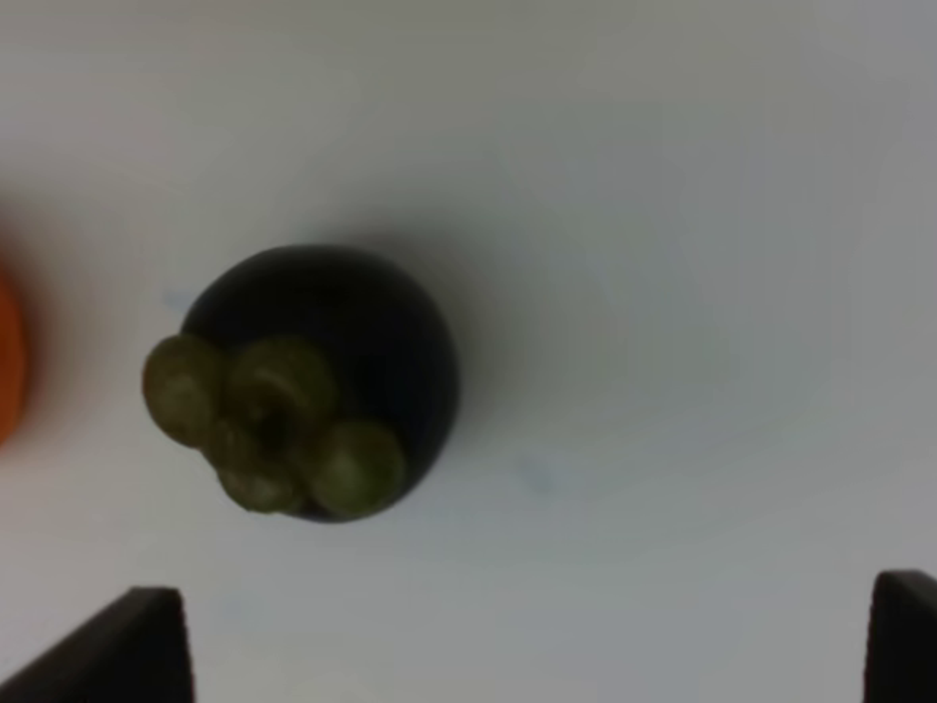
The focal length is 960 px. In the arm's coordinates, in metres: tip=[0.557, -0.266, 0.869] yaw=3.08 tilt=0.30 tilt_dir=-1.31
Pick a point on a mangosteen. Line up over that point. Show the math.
Mangosteen: at (329, 372)
Spot straight below the gripper: (541, 436)
Error right in the image ≈ -0.042 m
Error up in the image ≈ 0.022 m
Image right, in the arm's axes = (cos(yaw), sin(yaw)) = (cos(3.08), sin(3.08)) = (-0.998, 0.062)
Image up, in the arm's axes = (-sin(yaw), cos(yaw)) = (-0.062, -0.998)
Move = error right × image right + error up × image up = -0.042 × (-0.998, 0.062) + 0.022 × (-0.062, -0.998) = (0.041, -0.025) m
Target = tip + move = (0.557, -0.266) + (0.041, -0.025) = (0.598, -0.291) m
Length of the move = √(0.041² + (-0.025)²) = 0.048 m
Lined up to begin with (within 0.02 m)? 0.048 ≥ 0.02, so no
